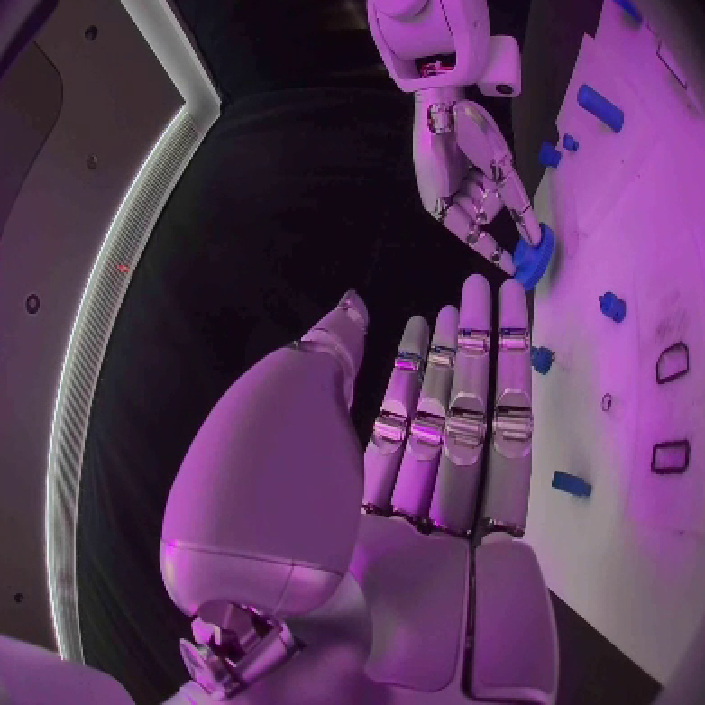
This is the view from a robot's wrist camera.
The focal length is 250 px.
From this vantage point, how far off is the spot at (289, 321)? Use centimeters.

67.0 centimeters

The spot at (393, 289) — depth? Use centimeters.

62.4 centimeters

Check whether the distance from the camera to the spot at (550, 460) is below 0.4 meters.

yes

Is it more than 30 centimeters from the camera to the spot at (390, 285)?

yes

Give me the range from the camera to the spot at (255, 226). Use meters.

0.781 meters

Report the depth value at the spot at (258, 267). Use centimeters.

73.5 centimeters

